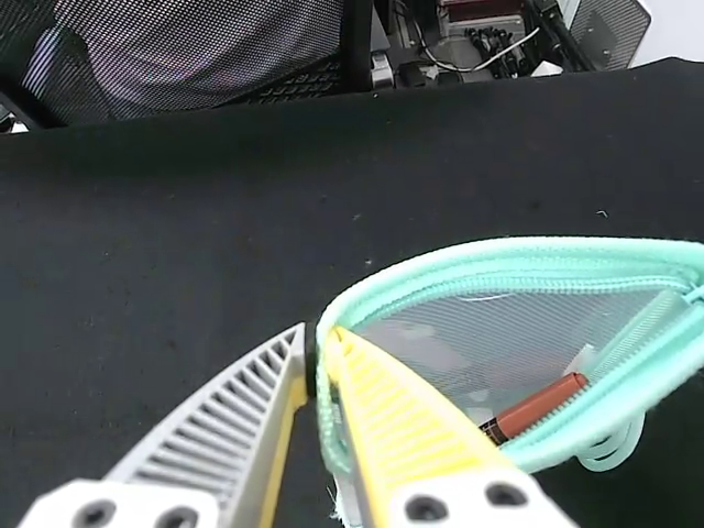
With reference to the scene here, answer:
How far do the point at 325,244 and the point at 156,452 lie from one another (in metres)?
0.307

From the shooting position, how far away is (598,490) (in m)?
0.297

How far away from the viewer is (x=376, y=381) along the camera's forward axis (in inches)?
4.59

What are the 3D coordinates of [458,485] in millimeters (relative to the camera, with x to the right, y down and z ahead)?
(17, 32, 79)

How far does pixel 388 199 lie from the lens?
40.6cm

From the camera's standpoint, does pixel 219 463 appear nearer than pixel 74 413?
Yes

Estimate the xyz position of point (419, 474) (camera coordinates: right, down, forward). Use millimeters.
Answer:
(12, 34, 88)

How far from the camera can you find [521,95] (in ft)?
1.446

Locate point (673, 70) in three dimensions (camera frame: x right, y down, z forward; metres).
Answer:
(0.281, -0.184, 0.433)

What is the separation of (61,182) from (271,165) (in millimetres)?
200

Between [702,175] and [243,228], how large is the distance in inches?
14.32

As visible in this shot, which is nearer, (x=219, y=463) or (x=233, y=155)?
(x=219, y=463)

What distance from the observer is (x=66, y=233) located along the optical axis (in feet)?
1.411

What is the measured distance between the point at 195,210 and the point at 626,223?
343 millimetres

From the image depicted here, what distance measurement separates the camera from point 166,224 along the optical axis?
1.369 ft

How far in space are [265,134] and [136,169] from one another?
121 mm

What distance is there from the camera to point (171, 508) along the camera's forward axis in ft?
0.241

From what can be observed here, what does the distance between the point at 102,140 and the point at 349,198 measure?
0.253m

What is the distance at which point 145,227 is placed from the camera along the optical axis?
1.375ft

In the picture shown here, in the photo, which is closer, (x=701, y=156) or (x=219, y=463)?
(x=219, y=463)

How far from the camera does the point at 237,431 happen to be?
99 millimetres
